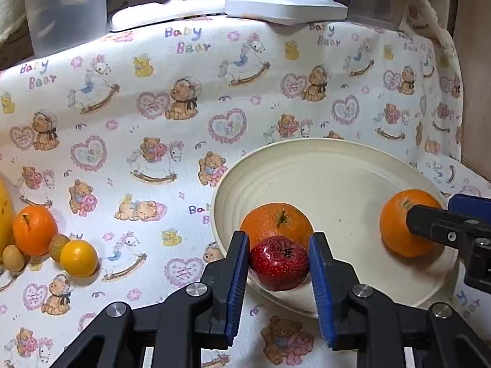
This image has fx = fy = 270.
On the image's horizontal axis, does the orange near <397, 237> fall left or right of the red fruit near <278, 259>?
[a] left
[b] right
b
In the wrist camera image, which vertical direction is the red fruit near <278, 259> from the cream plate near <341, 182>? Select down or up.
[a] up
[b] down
b
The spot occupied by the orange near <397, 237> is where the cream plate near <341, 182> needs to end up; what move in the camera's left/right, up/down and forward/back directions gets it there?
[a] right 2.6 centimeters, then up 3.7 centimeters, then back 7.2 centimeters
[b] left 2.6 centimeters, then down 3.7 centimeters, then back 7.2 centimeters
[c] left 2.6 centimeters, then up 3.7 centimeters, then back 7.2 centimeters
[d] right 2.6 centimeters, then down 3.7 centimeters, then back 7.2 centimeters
d
